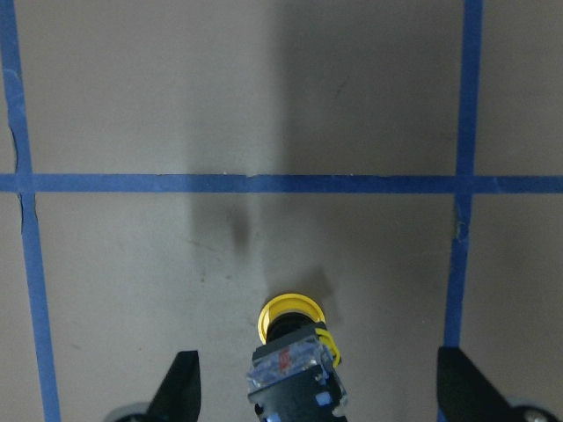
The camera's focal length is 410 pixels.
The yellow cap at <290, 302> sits 7.3 cm from the gripper's fingertips.
